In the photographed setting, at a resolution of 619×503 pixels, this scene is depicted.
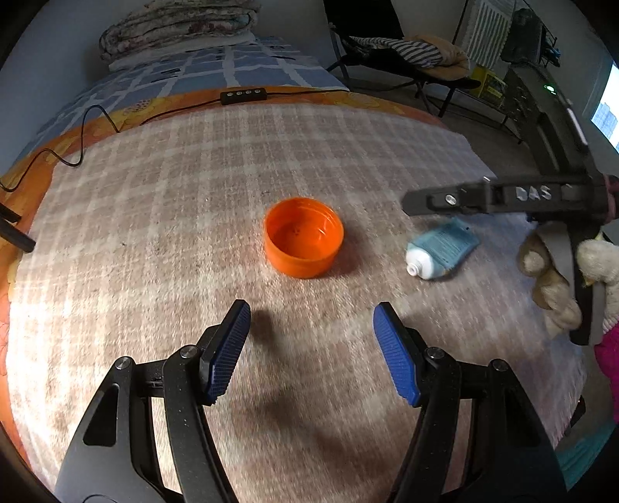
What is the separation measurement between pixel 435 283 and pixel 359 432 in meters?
0.115

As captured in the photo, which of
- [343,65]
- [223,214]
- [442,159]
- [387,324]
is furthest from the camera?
[343,65]

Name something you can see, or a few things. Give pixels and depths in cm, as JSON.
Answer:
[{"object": "squeezed light-blue tube", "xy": [441, 250], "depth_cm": 16.3}, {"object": "orange plastic cap", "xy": [304, 238], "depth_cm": 15.5}]

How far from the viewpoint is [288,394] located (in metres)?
0.105

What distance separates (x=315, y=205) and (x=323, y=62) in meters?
1.584

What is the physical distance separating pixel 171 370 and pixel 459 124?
1.931m

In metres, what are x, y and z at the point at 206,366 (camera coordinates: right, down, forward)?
(-0.034, 0.040, 0.067)

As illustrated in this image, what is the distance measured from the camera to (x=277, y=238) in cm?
14.9

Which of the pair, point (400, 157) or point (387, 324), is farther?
point (400, 157)

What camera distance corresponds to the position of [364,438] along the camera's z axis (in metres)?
0.094

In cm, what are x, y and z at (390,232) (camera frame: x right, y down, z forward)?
(6.2, -1.0, 17.8)

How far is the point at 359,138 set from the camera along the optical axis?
254mm

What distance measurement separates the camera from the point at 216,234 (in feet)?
0.496

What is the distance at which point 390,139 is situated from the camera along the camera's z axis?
26.9cm

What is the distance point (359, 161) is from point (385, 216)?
73mm

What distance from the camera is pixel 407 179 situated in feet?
0.738

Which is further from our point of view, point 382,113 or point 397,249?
point 382,113

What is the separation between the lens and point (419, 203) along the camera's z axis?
0.149 m
